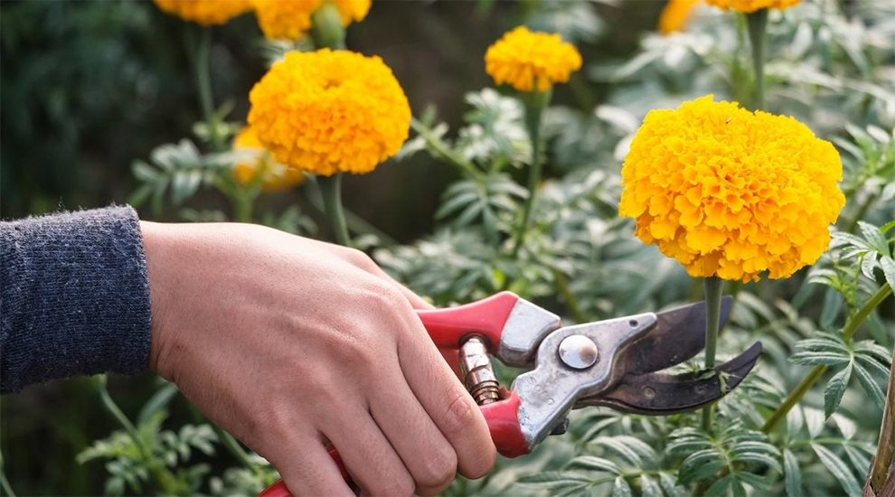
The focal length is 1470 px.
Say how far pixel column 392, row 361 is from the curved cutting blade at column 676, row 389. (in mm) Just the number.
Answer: 121
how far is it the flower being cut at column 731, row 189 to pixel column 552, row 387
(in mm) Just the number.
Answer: 110
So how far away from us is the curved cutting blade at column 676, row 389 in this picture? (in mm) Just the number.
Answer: 579
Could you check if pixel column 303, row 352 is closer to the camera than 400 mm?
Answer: No.
